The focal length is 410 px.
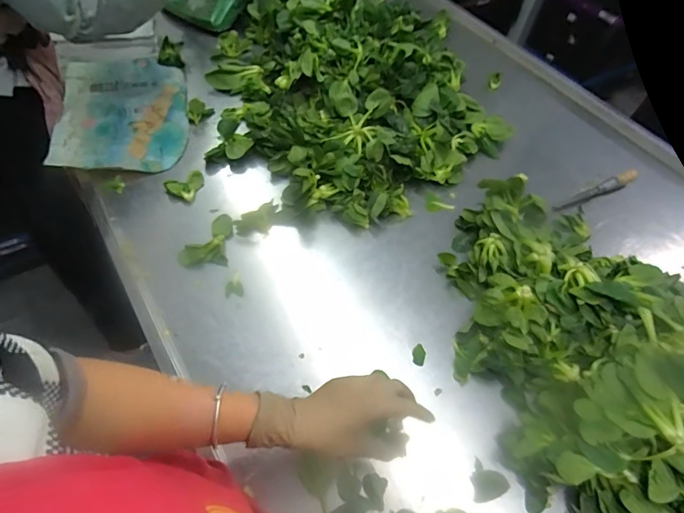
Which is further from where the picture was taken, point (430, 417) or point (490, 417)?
point (490, 417)

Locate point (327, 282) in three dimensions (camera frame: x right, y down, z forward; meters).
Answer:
(-0.024, 0.042, 0.662)

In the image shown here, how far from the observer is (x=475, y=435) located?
55.2 cm

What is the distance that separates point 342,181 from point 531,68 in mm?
663

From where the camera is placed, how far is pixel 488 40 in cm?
108.6

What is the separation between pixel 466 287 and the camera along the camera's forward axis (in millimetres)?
661

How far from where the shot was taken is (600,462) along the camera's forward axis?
1.497 feet

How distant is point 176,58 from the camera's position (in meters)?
0.955

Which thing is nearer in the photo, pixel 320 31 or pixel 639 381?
pixel 639 381

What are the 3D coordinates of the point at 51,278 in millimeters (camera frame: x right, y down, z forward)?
(-979, 73, 1378)

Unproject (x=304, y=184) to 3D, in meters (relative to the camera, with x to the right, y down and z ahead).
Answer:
(-0.061, -0.117, 0.667)

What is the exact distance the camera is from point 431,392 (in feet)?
1.897

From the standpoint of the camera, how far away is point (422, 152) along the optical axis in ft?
2.667

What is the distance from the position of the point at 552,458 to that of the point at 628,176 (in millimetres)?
604

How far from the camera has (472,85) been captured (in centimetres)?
101.3

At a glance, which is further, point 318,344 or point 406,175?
point 406,175

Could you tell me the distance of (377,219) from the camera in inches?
29.55

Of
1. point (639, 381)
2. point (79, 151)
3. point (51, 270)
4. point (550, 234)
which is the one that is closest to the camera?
point (639, 381)

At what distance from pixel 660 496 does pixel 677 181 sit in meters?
0.661

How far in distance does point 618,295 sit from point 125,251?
0.734 m

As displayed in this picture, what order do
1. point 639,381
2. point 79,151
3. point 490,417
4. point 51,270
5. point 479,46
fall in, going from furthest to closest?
point 51,270
point 479,46
point 79,151
point 490,417
point 639,381

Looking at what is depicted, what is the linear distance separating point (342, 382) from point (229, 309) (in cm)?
23.0

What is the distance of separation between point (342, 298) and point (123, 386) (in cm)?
34.7
